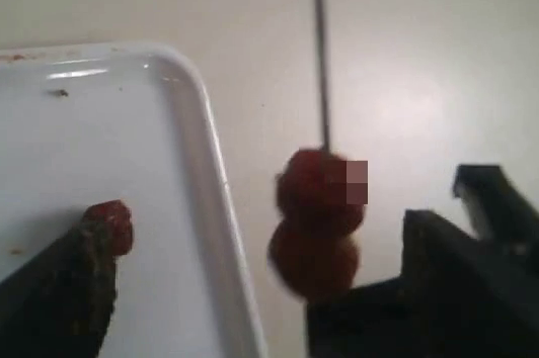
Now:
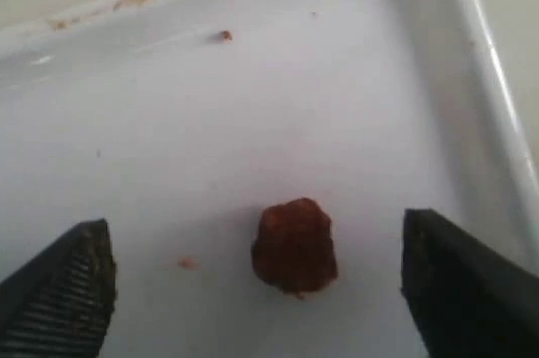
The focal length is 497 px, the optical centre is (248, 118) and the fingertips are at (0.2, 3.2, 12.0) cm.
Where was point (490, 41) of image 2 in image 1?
[212, 122]
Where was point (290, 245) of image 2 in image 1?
[111, 225]
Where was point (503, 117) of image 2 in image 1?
[216, 159]
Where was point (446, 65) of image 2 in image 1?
[190, 130]
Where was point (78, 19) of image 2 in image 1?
out of view
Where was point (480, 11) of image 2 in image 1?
[209, 106]
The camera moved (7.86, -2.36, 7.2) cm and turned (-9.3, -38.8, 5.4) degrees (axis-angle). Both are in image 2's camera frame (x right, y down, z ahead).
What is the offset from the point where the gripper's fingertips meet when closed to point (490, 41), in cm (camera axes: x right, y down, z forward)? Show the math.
Match in image 1: (212, 122)
Lens distortion: small
With the camera's turn undone = (212, 122) rotated by (9.3, 38.8, -5.4) degrees = (590, 14)
Disparity in x = 590 − 490 = 100 px
Pixels from centre = 590 − 248 = 342 px
Depth = (focal length × move right − pixels from centre × move ahead) / disparity = (497 × 7.86 − 342 × 7.2) / 100 = (3906.42 − 2462.4) / 100 = 1444.02 / 100 = 14.4 cm
Right of the camera = (x − centre x) × depth / focal length = (490 − 248) × 14.4 / 497 = 7.0 cm
Down from the camera = (y − centre y) × depth / focal length = (41 − 118) × 14.4 / 497 = -2.2 cm
From the fingertips = (right, down, depth) − fingertips = (7.0, -2.2, 14.4) − (0.2, 3.2, 12.0) = (6.8, -5.4, 2.4) cm
Is that point where the fingertips would close? no
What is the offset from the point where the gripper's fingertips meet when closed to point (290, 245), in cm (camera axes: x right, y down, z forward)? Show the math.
Match in image 1: (111, 225)
Lens distortion: small
With the camera's turn undone = (111, 225) rotated by (9.3, 38.8, -5.4) degrees = (470, 139)
Disparity in x = 470 − 290 = 180 px
Pixels from centre = 470 − 248 = 222 px
Depth = (focal length × move right − pixels from centre × move ahead) / disparity = (497 × 7.86 − 222 × 7.2) / 180 = (3906.42 − 1598.4) / 180 = 2308.02 / 180 = 12.8 cm
Right of the camera = (x − centre x) × depth / focal length = (290 − 248) × 12.8 / 497 = 1.1 cm
Down from the camera = (y − centre y) × depth / focal length = (245 − 118) × 12.8 / 497 = 3.3 cm
From the fingertips = (right, down, depth) − fingertips = (1.1, 3.3, 12.8) − (0.2, 3.2, 12.0) = (0.9, 0.1, 0.8) cm
Is that point where the fingertips would close? maybe
